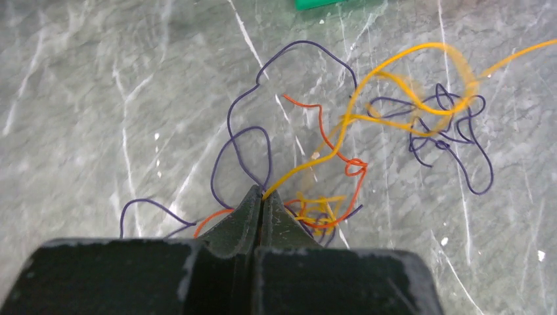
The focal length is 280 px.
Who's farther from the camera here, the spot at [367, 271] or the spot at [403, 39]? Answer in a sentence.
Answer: Of the spot at [367, 271] and the spot at [403, 39], the more remote from the camera is the spot at [403, 39].
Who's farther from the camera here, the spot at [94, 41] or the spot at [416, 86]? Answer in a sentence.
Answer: Of the spot at [94, 41] and the spot at [416, 86], the more remote from the camera is the spot at [416, 86].
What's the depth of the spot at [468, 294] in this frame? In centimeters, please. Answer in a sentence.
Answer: In this image, the depth of the spot at [468, 294] is roughly 25.3 cm.
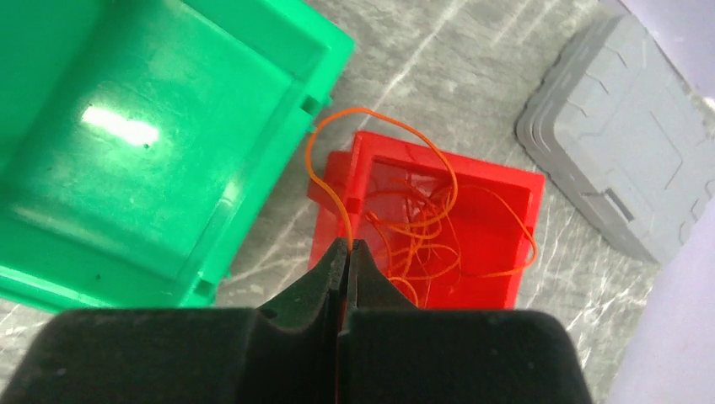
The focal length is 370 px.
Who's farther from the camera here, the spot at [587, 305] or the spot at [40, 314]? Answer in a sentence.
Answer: Of the spot at [587, 305] and the spot at [40, 314], the more remote from the camera is the spot at [587, 305].
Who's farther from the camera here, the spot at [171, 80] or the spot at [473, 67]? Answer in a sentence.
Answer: Of the spot at [171, 80] and the spot at [473, 67], the more remote from the camera is the spot at [473, 67].
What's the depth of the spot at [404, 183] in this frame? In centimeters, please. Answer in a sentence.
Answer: In this image, the depth of the spot at [404, 183] is roughly 25.9 cm.
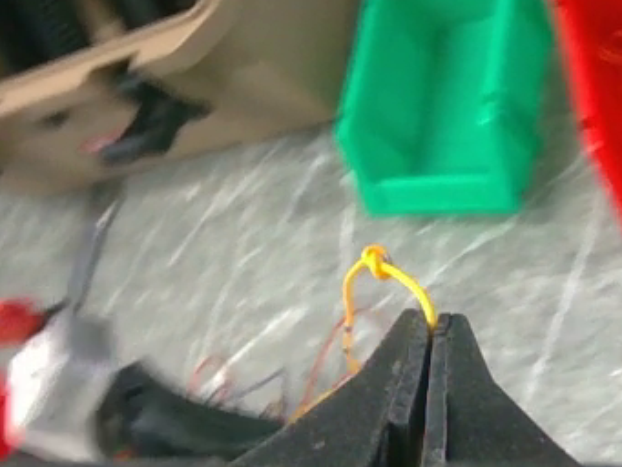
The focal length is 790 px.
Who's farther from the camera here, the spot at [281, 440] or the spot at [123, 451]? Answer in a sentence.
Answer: Of the spot at [281, 440] and the spot at [123, 451], the more remote from the camera is the spot at [123, 451].
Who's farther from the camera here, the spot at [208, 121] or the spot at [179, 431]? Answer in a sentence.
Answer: Of the spot at [208, 121] and the spot at [179, 431], the more remote from the camera is the spot at [208, 121].
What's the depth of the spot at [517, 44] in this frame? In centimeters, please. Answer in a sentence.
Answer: In this image, the depth of the spot at [517, 44] is roughly 50.0 cm.
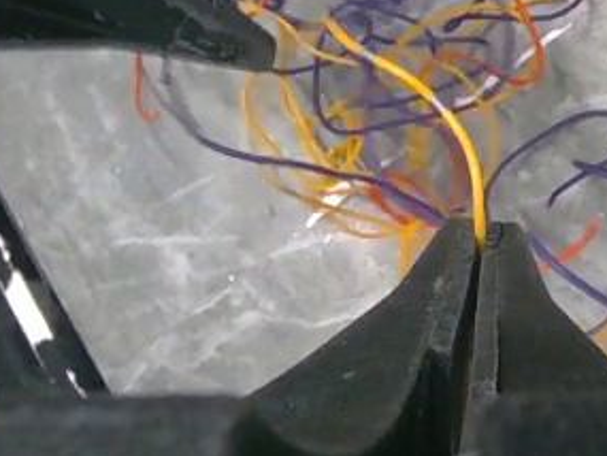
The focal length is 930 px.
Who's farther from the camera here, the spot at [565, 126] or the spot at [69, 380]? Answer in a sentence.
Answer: Of the spot at [565, 126] and the spot at [69, 380], the more remote from the camera is the spot at [69, 380].
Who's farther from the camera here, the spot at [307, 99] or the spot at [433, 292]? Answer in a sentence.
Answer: Of the spot at [307, 99] and the spot at [433, 292], the more remote from the camera is the spot at [307, 99].
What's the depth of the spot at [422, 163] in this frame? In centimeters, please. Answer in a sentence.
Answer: In this image, the depth of the spot at [422, 163] is roughly 32.5 cm.
